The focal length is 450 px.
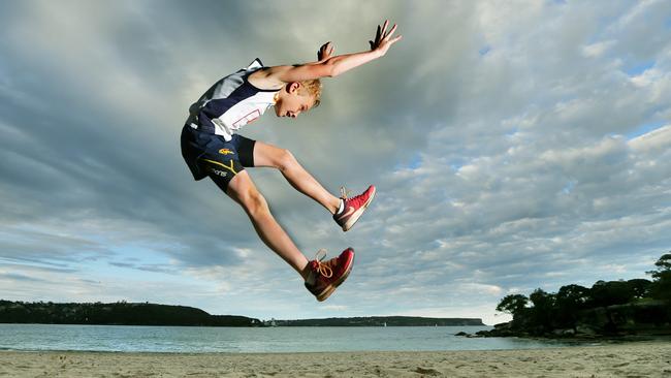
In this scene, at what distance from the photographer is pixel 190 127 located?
3752 millimetres

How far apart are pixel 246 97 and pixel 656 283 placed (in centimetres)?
7159

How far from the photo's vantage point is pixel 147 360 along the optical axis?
22.9m

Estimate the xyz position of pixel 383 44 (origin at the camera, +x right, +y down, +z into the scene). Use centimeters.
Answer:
(41, -122, 378)

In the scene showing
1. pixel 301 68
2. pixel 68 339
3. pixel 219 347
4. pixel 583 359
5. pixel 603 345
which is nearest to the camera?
pixel 301 68

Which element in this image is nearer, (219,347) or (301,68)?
(301,68)

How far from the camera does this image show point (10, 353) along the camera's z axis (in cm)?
2478

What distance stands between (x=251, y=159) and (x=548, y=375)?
9062 millimetres

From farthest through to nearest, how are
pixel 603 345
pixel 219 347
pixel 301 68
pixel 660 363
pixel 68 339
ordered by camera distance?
pixel 68 339 → pixel 219 347 → pixel 603 345 → pixel 660 363 → pixel 301 68

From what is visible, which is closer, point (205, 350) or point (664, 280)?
point (205, 350)

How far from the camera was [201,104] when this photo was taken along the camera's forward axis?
147 inches

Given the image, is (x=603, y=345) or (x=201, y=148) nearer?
(x=201, y=148)

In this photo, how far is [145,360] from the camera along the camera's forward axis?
894 inches

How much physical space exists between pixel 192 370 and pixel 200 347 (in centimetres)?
4103

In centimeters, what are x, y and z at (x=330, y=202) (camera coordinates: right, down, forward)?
(-4, 13, 414)

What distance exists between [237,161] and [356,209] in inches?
49.0

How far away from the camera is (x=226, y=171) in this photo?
145 inches

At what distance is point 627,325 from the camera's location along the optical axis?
6312 cm

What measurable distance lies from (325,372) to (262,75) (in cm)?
1115

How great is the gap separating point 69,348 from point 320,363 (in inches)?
1219

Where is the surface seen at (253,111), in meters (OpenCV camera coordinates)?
(-0.69, -0.66, 3.75)

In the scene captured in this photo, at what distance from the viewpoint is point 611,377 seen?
873cm

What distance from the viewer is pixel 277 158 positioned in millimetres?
3930
